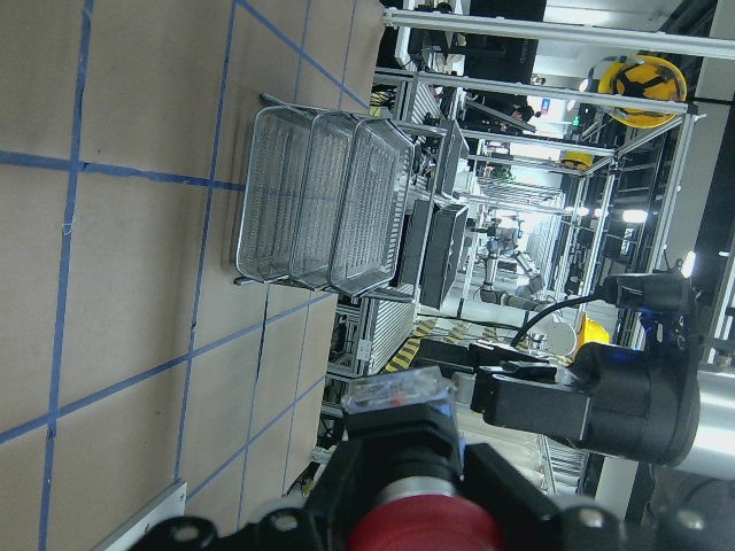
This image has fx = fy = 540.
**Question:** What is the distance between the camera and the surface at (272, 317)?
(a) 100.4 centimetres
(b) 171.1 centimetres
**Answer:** (a) 100.4 centimetres

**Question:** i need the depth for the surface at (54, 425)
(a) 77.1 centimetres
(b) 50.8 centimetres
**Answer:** (b) 50.8 centimetres

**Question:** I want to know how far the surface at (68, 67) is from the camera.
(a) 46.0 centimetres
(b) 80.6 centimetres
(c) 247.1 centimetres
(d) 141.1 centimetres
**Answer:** (a) 46.0 centimetres

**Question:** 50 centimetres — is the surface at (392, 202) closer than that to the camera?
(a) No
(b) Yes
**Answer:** (a) No

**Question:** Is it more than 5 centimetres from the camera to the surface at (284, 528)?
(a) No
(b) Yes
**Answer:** (b) Yes

